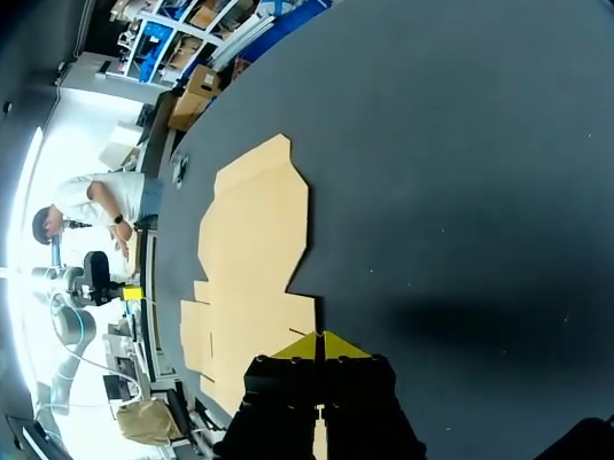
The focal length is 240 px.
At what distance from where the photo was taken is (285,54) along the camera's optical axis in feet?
1.065

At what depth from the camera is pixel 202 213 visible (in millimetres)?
427

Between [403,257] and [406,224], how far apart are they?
24 millimetres

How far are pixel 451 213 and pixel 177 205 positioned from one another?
0.619 m

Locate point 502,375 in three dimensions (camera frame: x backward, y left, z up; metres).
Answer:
(-0.094, -0.123, -0.091)

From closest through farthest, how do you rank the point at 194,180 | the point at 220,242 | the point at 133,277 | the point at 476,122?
the point at 476,122
the point at 220,242
the point at 194,180
the point at 133,277

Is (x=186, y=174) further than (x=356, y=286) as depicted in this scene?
Yes

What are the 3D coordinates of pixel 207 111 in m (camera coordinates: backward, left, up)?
(-0.545, 0.265, 0.314)

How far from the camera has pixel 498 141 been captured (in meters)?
0.118

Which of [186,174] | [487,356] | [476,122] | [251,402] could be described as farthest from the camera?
[186,174]

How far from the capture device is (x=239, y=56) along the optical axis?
1.792m

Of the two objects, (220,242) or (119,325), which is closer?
(220,242)

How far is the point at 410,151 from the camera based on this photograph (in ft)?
0.545

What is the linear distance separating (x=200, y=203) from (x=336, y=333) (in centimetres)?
37.4

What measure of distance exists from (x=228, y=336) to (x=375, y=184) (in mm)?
280

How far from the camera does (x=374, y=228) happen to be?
0.591ft

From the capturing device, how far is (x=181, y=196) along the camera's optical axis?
0.551 meters

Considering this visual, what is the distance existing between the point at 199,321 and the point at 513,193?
1.510ft

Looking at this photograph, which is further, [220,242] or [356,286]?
[220,242]

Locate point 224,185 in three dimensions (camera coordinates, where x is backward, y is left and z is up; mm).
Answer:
(-370, 133, 73)

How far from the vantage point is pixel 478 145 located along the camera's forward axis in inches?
5.08

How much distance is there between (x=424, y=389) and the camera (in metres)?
0.129

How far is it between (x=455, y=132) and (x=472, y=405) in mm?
194
